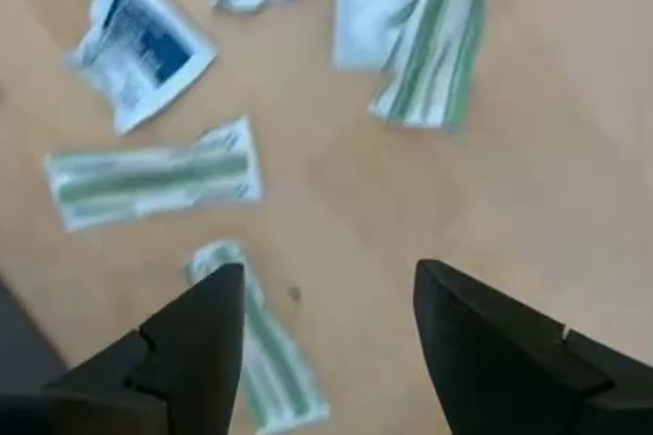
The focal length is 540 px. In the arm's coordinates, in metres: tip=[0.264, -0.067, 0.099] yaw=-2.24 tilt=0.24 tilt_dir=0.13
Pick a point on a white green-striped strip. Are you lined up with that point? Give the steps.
White green-striped strip: pixel (112, 187)
Spot straight below the gripper: (348, 190)
Error right in the image: about -0.096 m
Error up in the image: about -0.002 m
Image right, in the arm's axes = (cos(yaw), sin(yaw)) = (cos(-2.24), sin(-2.24)) = (-0.620, -0.784)
Image up, in the arm's axes = (-sin(yaw), cos(yaw)) = (0.784, -0.620)
Move = error right * image right + error up * image up = -0.096 * (-0.620, -0.784) + (-0.002) * (0.784, -0.620) = (0.058, 0.077) m
New position = tip + move = (0.264, -0.067) + (0.058, 0.077) = (0.322, 0.010) m
Length of the move = sqrt(0.058^2 + 0.077^2) = 0.096 m
Lined up (within 0.02 m)? 0.096 >= 0.02, so no
